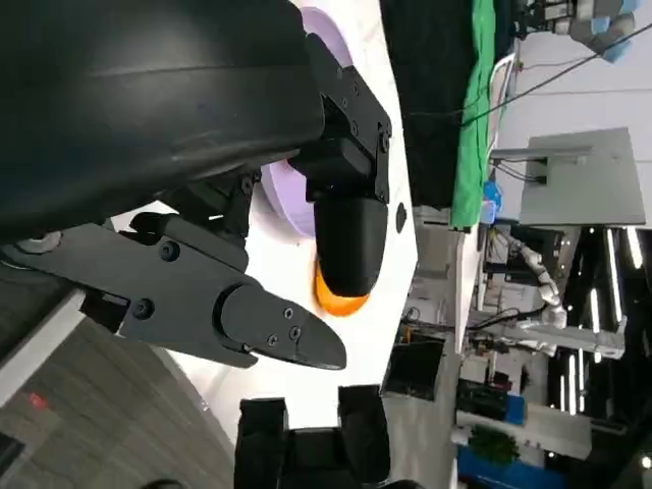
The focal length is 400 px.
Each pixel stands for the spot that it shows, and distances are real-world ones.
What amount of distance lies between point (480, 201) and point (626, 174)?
0.558 metres

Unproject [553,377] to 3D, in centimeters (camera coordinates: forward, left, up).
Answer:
(410.9, -229.6, -136.4)

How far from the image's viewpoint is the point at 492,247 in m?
2.302

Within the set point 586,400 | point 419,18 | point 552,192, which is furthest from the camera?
point 586,400

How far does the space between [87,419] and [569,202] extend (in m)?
1.455

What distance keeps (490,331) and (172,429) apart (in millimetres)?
1525

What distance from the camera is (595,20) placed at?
1049mm

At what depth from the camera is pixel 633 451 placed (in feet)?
11.151

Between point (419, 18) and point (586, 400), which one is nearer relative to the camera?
point (419, 18)

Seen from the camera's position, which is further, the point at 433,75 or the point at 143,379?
the point at 143,379

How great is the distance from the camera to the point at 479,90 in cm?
84.8

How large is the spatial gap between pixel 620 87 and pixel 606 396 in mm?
3302

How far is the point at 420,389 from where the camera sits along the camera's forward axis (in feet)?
6.977

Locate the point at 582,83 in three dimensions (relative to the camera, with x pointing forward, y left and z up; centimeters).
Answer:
(170.9, -108.1, 70.6)

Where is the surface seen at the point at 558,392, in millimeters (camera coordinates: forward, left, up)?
(4030, -2306, -1494)

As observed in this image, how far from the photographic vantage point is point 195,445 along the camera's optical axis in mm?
1289

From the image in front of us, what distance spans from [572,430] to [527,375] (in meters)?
0.630

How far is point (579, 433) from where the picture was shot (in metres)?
3.716

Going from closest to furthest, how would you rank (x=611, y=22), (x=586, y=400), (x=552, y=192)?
(x=611, y=22)
(x=552, y=192)
(x=586, y=400)

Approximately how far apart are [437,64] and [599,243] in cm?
429.1

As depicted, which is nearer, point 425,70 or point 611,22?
point 425,70

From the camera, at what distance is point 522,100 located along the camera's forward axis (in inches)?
71.92

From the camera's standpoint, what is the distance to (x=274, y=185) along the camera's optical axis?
0.308 metres
